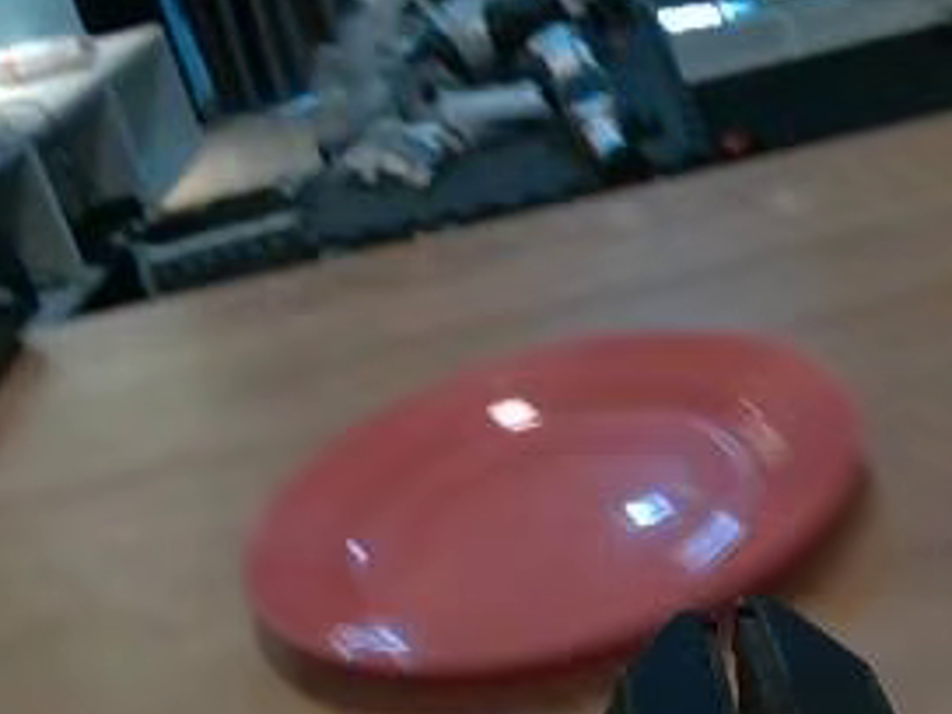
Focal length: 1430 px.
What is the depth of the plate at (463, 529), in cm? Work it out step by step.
Real size ≈ 20.6 cm
Edge pixels: (250, 583), (858, 431)
Apparent size = √((858 − 250)² + (583 − 431)²) = 627 px
Distance = focal length × real size ÷ apparent size = 1430 × 20.6 ÷ 627 = 47.0 cm
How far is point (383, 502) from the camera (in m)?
0.53
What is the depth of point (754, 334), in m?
0.54
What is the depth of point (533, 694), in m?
0.41
